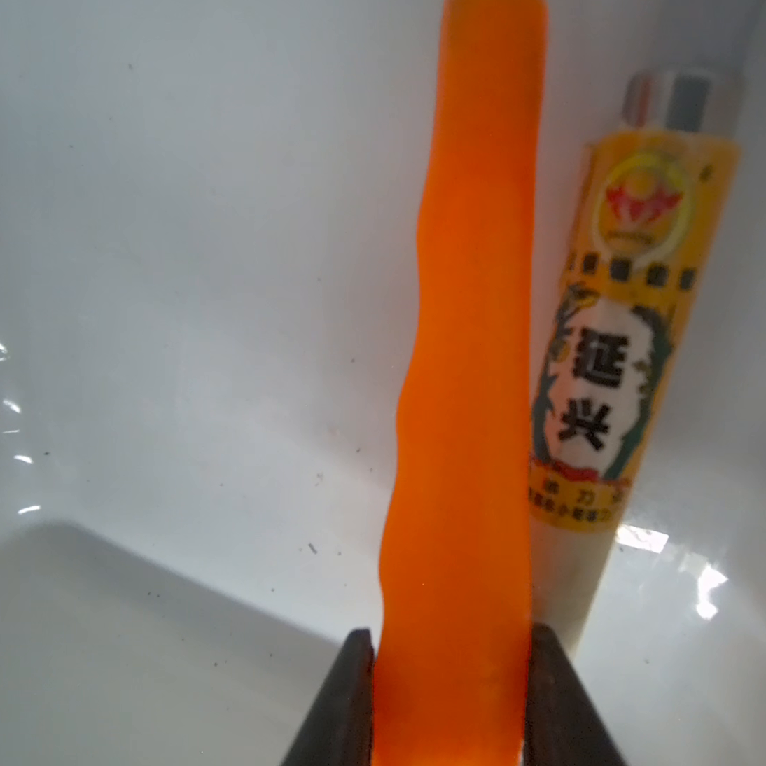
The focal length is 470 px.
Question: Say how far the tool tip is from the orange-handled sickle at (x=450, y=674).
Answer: approx. 2 cm

